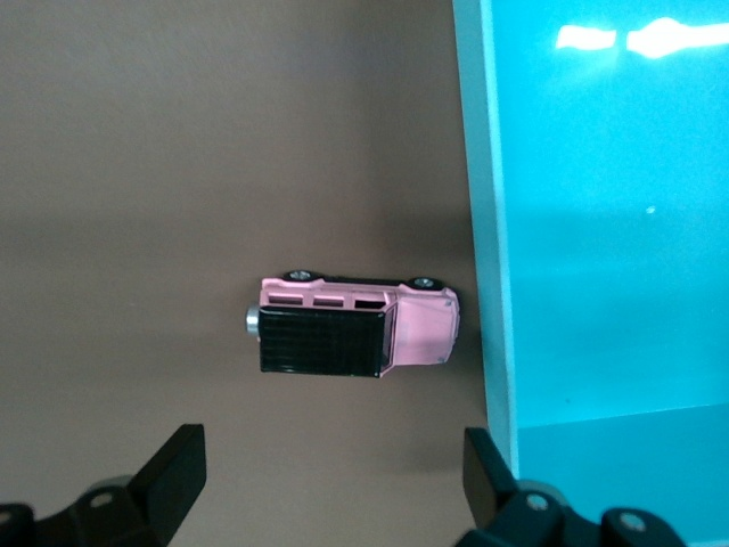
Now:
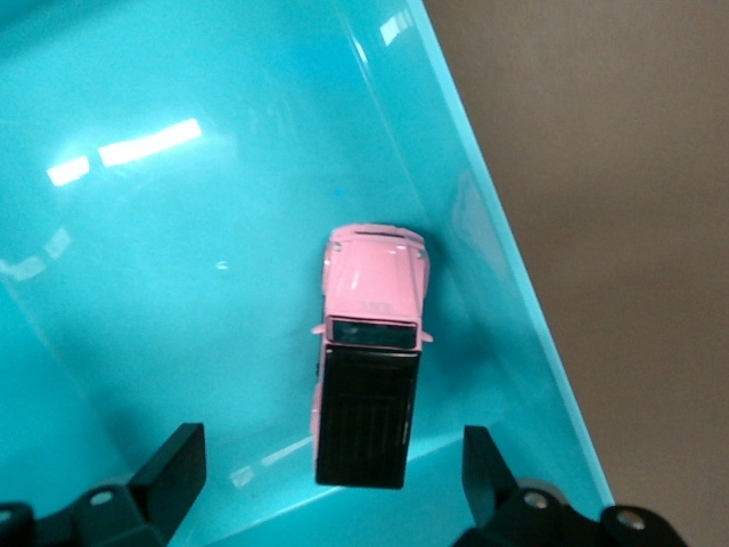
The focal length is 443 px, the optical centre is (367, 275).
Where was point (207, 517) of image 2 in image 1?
[529, 408]
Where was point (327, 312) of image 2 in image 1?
out of view
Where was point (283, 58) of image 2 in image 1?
out of view
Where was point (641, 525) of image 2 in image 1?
on the gripper
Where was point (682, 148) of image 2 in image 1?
out of view
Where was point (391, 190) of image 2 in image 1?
out of view
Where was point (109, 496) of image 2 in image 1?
on the gripper
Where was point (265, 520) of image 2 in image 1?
[572, 422]
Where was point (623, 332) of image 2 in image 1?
out of view
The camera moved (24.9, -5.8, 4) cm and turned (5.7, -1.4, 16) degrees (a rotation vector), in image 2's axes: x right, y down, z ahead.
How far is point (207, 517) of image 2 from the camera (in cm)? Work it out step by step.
Match in image 1: (529, 408)
Lens distortion: small
Without the rotation = (529, 408) rotated by (-5.7, 1.4, -16) degrees = (584, 404)
Parallax in x = 584 - 207 = 377 px
Pixels from centre = 584 - 367 = 217 px
Depth = (focal length × move right - pixels from centre × move ahead) / parallax = (443 × 24.9 - 217 × 4) / 377 = (11030.7 - 868) / 377 = 10162.7 / 377 = 27.0 cm
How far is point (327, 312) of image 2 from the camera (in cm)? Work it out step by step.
Match in image 1: out of view, so can't triangulate
Depth ≈ 20.7 cm
